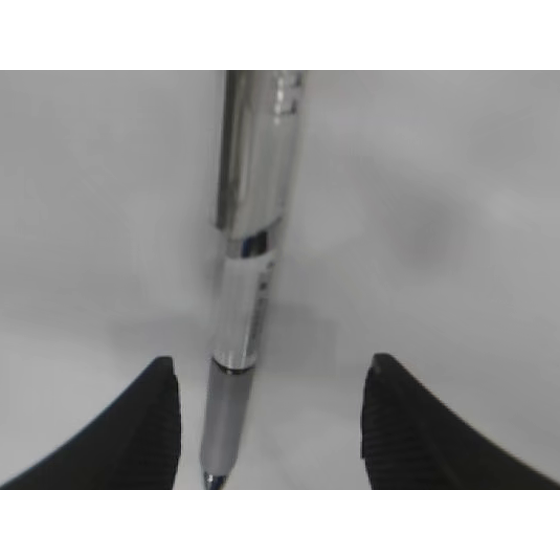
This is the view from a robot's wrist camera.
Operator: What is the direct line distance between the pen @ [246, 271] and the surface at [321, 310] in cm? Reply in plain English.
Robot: The estimated distance from the surface at [321, 310] to the pen @ [246, 271] is 3 centimetres.
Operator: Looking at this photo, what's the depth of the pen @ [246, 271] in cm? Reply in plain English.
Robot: From the lens, the pen @ [246, 271] is about 13 centimetres away.
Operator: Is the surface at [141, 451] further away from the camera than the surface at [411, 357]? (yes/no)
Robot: no
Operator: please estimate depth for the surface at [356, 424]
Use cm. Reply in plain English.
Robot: In camera coordinates, the surface at [356, 424] has a depth of 16 centimetres.
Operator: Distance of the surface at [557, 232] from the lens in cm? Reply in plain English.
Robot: The surface at [557, 232] sits 13 centimetres from the camera.
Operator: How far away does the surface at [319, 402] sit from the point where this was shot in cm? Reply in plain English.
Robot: The z-distance from the camera to the surface at [319, 402] is 16 centimetres.
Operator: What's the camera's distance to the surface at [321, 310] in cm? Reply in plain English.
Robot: In camera coordinates, the surface at [321, 310] has a depth of 14 centimetres.
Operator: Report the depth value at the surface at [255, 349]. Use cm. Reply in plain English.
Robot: The surface at [255, 349] lies at roughly 14 centimetres from the camera.
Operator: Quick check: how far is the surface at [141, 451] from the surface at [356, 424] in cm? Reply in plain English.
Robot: The segment joining the surface at [141, 451] and the surface at [356, 424] has a length of 9 centimetres.
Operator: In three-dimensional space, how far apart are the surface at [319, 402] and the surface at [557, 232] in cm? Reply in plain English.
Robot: The straight-line distance between the surface at [319, 402] and the surface at [557, 232] is 8 centimetres.
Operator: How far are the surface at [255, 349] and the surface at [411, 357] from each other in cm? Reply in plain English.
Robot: The surface at [411, 357] lies at a distance from the surface at [255, 349] of about 5 centimetres.
